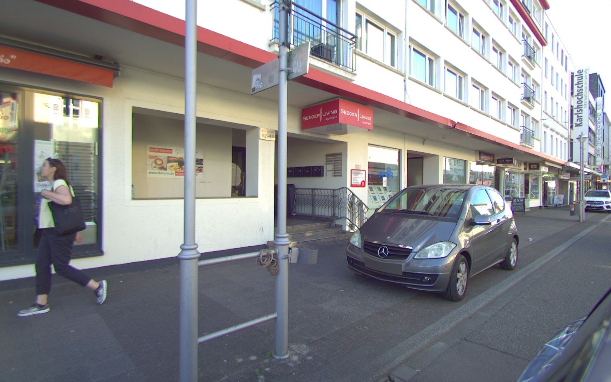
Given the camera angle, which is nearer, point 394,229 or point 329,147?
point 394,229

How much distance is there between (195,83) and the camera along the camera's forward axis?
2202mm

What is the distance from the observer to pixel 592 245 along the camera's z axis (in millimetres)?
8733

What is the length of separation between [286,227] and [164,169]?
10.7ft

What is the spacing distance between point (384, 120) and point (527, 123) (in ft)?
57.0

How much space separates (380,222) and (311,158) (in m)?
5.44

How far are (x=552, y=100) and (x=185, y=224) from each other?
3330 centimetres

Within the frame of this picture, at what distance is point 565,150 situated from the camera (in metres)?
31.9

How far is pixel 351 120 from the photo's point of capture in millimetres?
6971

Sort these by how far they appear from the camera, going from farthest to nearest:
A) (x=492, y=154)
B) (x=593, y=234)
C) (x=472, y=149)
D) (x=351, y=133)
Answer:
1. (x=492, y=154)
2. (x=472, y=149)
3. (x=593, y=234)
4. (x=351, y=133)

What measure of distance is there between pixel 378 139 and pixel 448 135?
3.85 meters

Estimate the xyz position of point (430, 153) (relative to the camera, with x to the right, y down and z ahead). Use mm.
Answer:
(5421, -1373, 13301)

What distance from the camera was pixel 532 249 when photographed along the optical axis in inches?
309

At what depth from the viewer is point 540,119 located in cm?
2519

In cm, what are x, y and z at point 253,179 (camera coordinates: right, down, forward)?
(-107, -18, 708)

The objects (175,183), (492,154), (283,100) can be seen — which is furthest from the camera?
(492,154)

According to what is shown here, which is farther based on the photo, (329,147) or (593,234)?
(593,234)

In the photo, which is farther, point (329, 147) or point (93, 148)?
point (329, 147)

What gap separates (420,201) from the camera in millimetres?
6561

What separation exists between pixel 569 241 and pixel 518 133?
45.3 feet

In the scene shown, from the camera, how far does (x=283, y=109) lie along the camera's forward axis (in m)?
2.76

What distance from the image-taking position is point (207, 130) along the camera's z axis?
8.29 m

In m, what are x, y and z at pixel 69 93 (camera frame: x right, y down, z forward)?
(-3.45, -1.34, 4.70)
